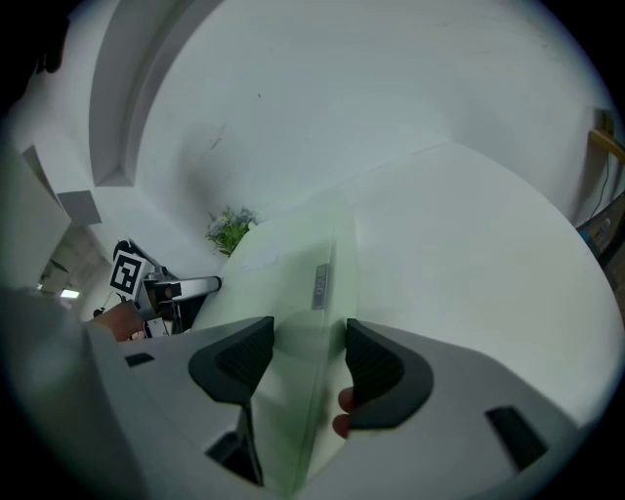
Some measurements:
Question: Find the depth of pixel (366, 114). In cm, please. Just the number.
Answer: 23.6

Question: distance pixel (398, 166) and pixel (388, 149)
In cm, please. Just the number.
Answer: 4.8

Question: How far back from the lens is pixel (294, 199) in cm? Just the number.
Answer: 41.9

Question: pixel (271, 205) further from lens than pixel (398, 166)
Answer yes or no.
Answer: yes

